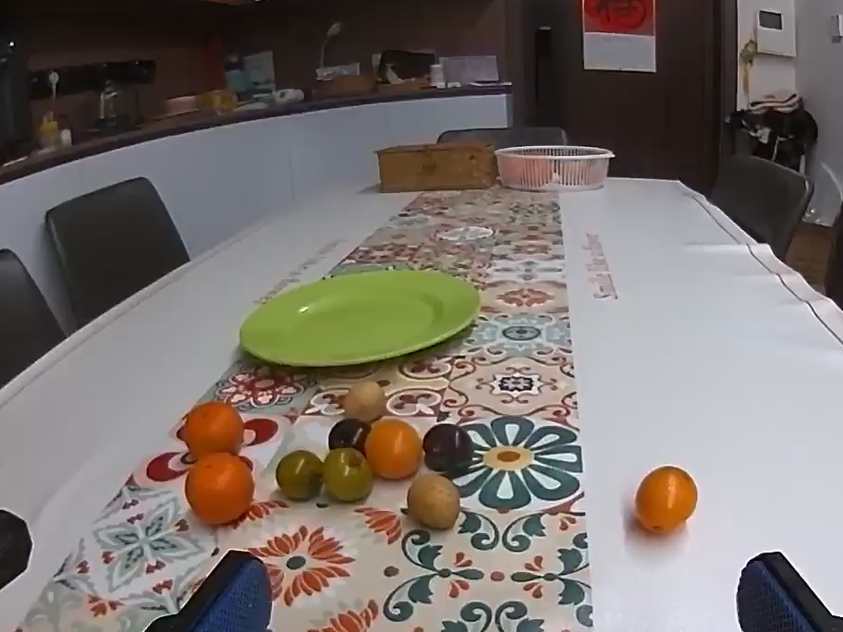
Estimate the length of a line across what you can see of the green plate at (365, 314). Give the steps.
Actual size ≈ 22.0 cm
Edges: (239, 340), (478, 295)
Apparent size = √((478 − 239)² + (340 − 295)²) = 243 px
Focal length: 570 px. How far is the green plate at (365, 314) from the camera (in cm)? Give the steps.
Depth = focal length × actual size ÷ apparent size = 570 × 22.0 ÷ 243 = 51.6 cm
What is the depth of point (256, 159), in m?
1.802
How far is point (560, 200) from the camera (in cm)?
104.6
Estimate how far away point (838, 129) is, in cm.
170.2
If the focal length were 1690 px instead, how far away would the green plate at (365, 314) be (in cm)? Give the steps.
Depth = focal length × actual size ÷ apparent size = 1690 × 22.0 ÷ 243 = 153.0 cm
